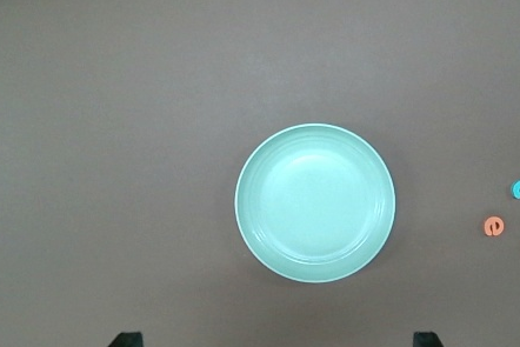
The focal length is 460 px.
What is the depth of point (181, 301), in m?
0.590
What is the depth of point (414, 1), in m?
0.575
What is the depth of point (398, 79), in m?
0.580
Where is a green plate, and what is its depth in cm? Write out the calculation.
Location: (317, 199)
Endpoints: (235, 202), (394, 202)
Span in the image = 394 - 235 = 159 px
Actual span: about 19.5 cm
Distance = focal length * actual span / span in the image = 460 * 19.5 / 159 = 56.4 cm
